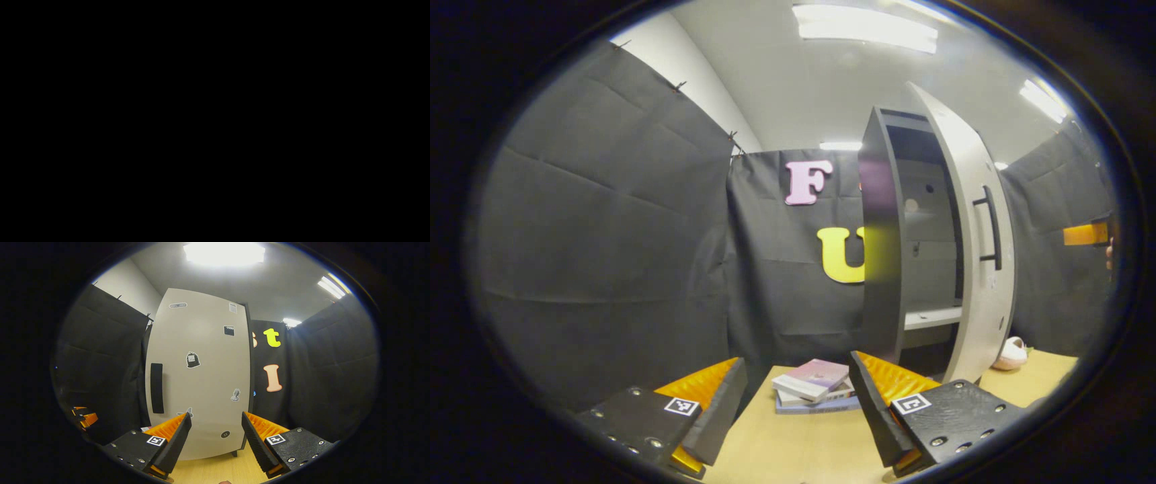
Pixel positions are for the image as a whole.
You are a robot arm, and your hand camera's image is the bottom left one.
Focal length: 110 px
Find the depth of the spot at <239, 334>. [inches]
14.6 inches
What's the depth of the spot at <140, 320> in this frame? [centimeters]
97.0 centimeters
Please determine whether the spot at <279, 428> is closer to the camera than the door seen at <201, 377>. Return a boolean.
true
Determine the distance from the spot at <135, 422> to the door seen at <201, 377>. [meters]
0.928 meters
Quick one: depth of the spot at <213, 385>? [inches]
12.3 inches
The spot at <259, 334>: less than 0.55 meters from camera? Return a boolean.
false
